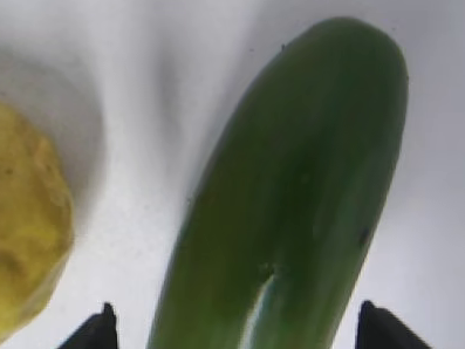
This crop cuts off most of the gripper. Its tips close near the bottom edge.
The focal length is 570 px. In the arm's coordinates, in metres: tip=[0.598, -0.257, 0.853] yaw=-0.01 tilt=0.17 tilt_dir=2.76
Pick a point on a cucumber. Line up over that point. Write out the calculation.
Cucumber: at (278, 228)
Going straight down, the gripper lands at: (243, 306)
Error right in the image ≈ 0.007 m
Error up in the image ≈ 0.018 m
Image right, in the arm's axes = (cos(yaw), sin(yaw)) = (cos(-0.01), sin(-0.01)) = (1.000, -0.010)
Image up, in the arm's axes = (-sin(yaw), cos(yaw)) = (0.010, 1.000)
Move = error right × image right + error up × image up = 0.007 × (1.000, -0.010) + 0.018 × (0.010, 1.000) = (0.007, 0.018) m
Target = tip + move = (0.598, -0.257) + (0.007, 0.018) = (0.605, -0.239) m
Length of the move = √(0.007² + 0.018²) = 0.019 m
Already lined up (within 0.02 m)? 0.019 < 0.02, so yes
